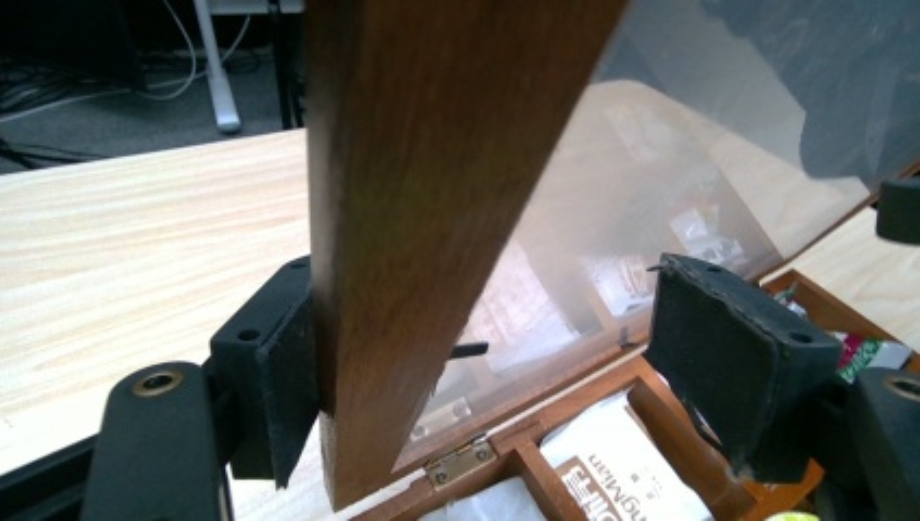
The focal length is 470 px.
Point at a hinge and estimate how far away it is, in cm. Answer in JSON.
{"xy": [458, 463], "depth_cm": 15.6}
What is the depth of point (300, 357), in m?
0.075
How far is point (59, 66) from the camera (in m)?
1.394
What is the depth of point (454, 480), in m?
0.152
